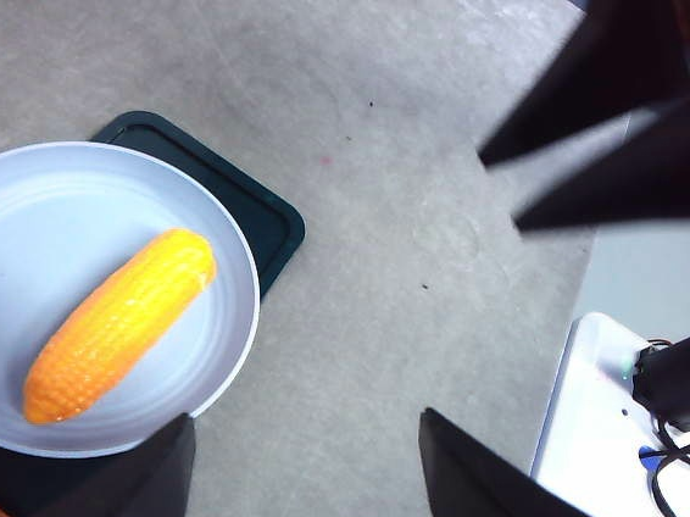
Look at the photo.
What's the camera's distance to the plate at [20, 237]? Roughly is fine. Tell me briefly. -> Approximately 14 inches.
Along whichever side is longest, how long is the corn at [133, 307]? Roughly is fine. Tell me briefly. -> It's 6 inches long.
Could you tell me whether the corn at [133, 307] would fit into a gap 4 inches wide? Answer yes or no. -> yes
